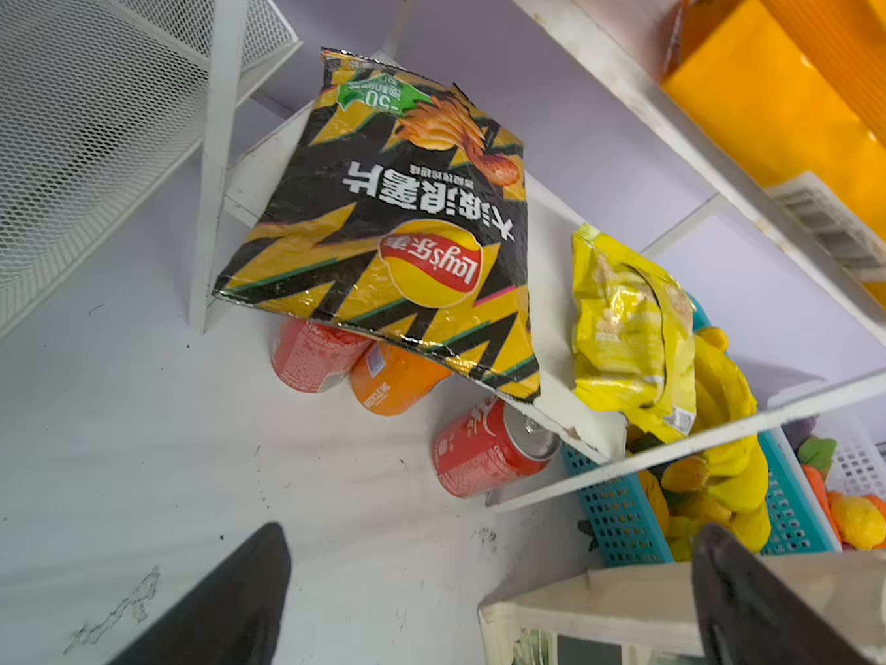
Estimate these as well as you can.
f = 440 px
Would panning the wrist camera slightly left bring the teal basket located at column 618, row 513 nearer the image centre?
no
Would a gripper starting at the right edge of the image have more or less risk of hitting the teal basket located at column 618, row 513 than one at the left edge?
more
